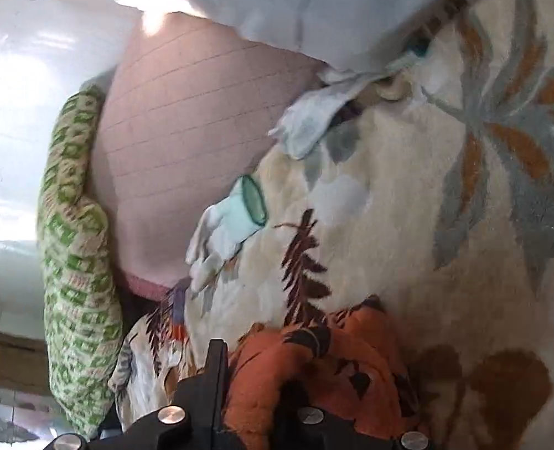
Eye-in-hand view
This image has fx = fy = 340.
- How much farther from the viewer is the pink sheet at pixel column 186, row 134 than the blanket at pixel column 507, row 256? Roughly is fine. Spell it out.
- twenty-two centimetres
- Okay, the spot at column 142, row 383 versus the spot at column 264, row 64: which one's closer to the camera?
- the spot at column 264, row 64
- How far from the camera would you say the spot at column 140, row 337 is? Roughly is fine. Spell it out.
- fifty-five centimetres
- The spot at column 391, row 91 and the spot at column 72, row 313: how much farther off is the second one? Roughly is fine. Spell it out.
- twenty-four centimetres
- Can you tell how far the spot at column 400, row 91 is from the camera? Roughly is fine. Spell it out.
- twenty-two centimetres
- How far from the camera would you say the spot at column 151, row 200 is? Roughly is fine. Spell it out.
- forty-one centimetres
- The blanket at pixel column 507, row 256 is how far from the pink sheet at pixel column 186, row 134? Roughly is fine. Spell it out.
- thirty-two centimetres
